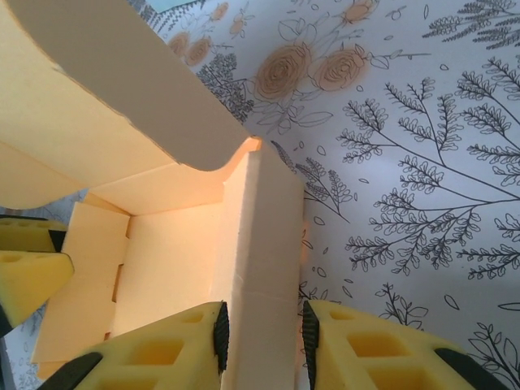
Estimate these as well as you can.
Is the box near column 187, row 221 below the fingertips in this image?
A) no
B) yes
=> A
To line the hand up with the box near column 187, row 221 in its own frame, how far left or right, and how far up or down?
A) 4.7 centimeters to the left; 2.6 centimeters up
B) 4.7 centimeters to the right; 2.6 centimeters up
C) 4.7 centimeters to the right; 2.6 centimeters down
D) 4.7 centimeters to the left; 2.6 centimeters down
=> D
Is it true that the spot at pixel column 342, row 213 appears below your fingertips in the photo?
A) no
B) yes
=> A
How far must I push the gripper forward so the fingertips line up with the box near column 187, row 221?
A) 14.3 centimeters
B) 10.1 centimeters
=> B
